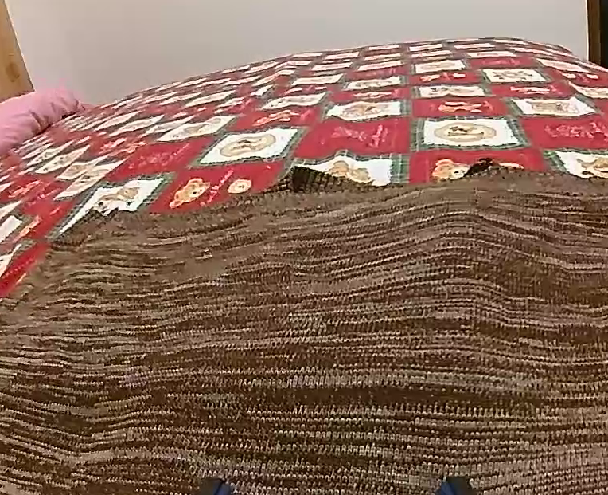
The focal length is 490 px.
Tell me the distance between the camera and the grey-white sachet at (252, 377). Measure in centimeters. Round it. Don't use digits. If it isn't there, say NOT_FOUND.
NOT_FOUND
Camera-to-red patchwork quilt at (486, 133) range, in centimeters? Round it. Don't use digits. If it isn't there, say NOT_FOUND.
thirty-seven centimetres
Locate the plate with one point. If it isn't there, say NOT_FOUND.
NOT_FOUND
